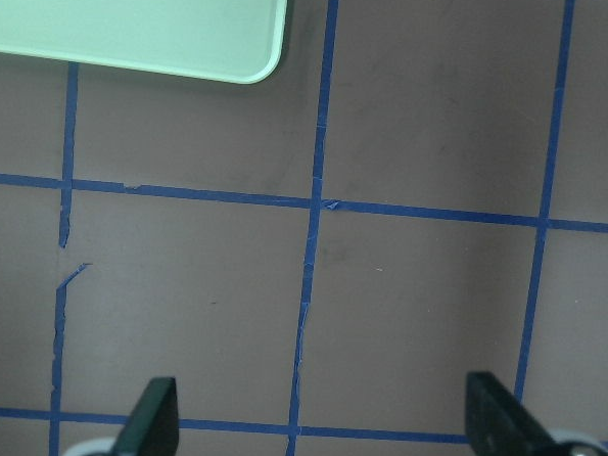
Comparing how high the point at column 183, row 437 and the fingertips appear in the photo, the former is lower.
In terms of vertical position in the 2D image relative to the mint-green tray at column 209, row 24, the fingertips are further down.
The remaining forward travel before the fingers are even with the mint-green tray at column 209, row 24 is 311 millimetres.
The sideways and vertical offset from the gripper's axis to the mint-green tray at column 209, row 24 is 84 millimetres to the left and 208 millimetres up.
